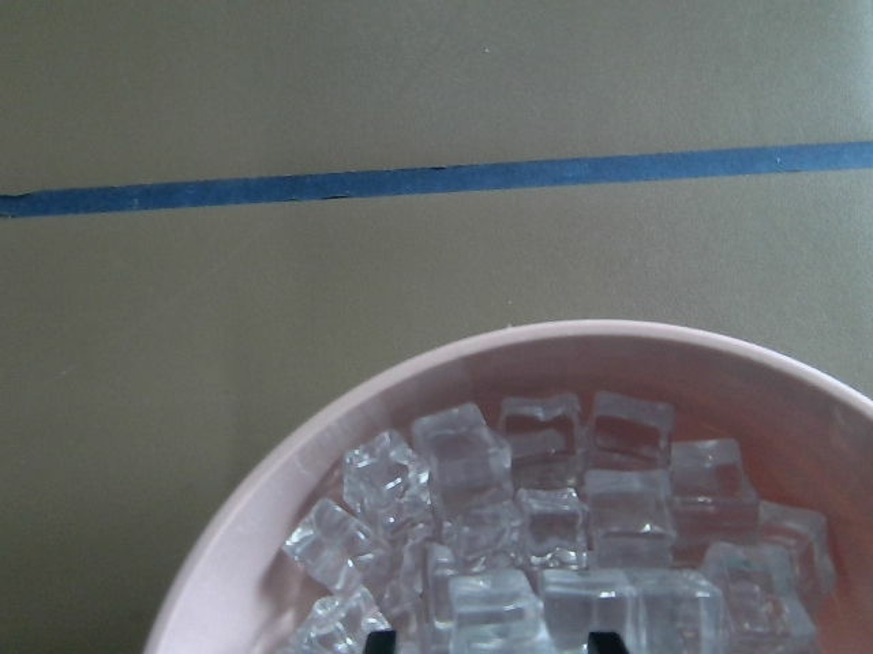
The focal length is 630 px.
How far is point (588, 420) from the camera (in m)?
0.19
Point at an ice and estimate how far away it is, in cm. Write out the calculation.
Location: (629, 503)
Endpoints: (629, 472), (631, 566)
Size in the image = √((631 - 629)² + (566 - 472)²) = 94 px
Physical size ≈ 2.5 cm
Depth = focal length · physical size / size in the image = 630 · 2.5 / 94 = 16.8 cm
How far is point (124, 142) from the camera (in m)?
0.24
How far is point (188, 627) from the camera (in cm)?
14.2
